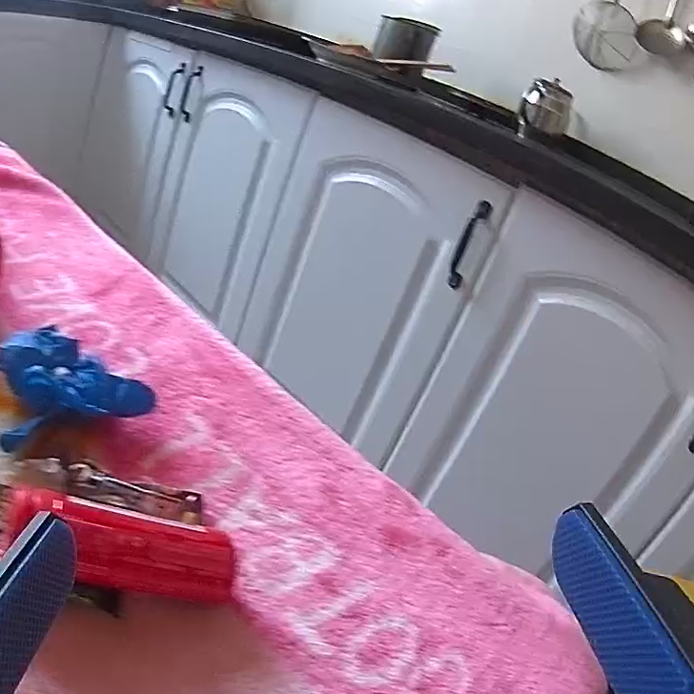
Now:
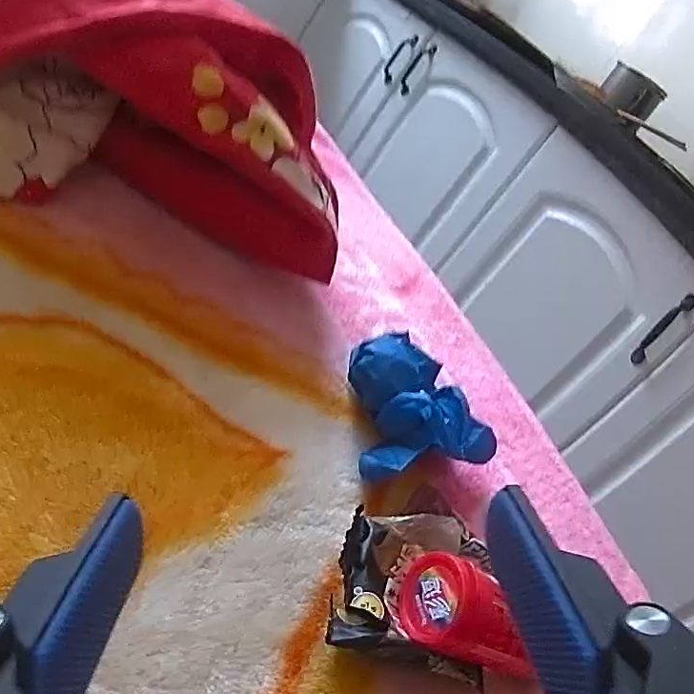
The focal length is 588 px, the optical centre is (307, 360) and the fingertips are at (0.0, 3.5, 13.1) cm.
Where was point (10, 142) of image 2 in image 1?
out of view
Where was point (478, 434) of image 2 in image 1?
[124, 389]
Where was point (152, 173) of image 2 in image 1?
out of view
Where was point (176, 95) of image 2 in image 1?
out of view
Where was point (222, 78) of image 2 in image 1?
out of view
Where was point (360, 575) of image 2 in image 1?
out of view
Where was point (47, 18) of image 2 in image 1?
out of view
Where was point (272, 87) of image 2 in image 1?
out of view
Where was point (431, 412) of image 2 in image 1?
[59, 381]
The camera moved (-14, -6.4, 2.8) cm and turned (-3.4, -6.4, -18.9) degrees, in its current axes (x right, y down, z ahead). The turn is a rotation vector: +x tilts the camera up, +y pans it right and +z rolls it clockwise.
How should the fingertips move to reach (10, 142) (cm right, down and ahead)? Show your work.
Same point in image 1: out of view, so can't triangulate
Depth by eye ≈ 23.5 cm
Right of the camera ≈ -13.8 cm
Down from the camera ≈ -10.1 cm
Offset = (right, down, depth) - fingertips = (-13.8, -10.1, 23.5) - (0.0, 3.5, 13.1) = (-13.8, -13.6, 10.4) cm
Would the fingertips close on that exact spot? no
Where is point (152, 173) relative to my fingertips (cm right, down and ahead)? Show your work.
Same point in image 1: out of view, so can't triangulate
Depth by eye ≈ 28.4 cm
Right of the camera ≈ -8.0 cm
Down from the camera ≈ -9.6 cm
Offset = (right, down, depth) - fingertips = (-8.0, -9.6, 28.4) - (0.0, 3.5, 13.1) = (-8.0, -13.1, 15.3) cm
Would the fingertips close on that exact spot? no
